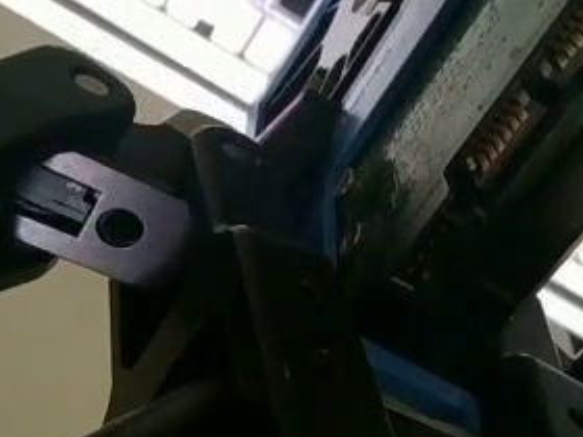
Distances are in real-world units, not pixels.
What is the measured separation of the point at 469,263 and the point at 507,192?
1.1 centimetres

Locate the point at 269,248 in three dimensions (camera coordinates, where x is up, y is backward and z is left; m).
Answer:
(-0.004, -0.098, 0.002)

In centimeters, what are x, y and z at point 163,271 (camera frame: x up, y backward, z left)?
(-0.7, -11.4, 1.7)

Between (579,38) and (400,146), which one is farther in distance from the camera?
(400,146)

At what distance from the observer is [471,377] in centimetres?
11.5

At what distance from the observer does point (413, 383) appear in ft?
0.355

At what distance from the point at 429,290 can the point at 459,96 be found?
1.06 inches

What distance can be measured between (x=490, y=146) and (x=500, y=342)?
1.13 inches

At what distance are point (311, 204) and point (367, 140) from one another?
14 mm

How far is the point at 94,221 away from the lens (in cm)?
10.9

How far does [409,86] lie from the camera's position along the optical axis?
0.128 m

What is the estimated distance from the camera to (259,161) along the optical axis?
0.127 m

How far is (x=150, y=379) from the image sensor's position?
0.099m

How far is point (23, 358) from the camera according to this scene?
5.195ft

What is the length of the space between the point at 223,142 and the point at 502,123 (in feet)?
0.140

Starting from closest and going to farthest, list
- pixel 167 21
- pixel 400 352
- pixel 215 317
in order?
pixel 215 317, pixel 400 352, pixel 167 21

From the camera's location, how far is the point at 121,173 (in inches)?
4.31

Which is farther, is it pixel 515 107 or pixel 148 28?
pixel 148 28

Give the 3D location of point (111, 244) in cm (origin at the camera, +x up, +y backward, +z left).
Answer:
(-0.3, -11.1, 2.4)

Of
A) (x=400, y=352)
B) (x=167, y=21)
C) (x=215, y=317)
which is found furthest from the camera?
(x=167, y=21)

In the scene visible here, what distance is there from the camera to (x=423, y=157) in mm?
115

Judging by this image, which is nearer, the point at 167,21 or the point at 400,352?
the point at 400,352
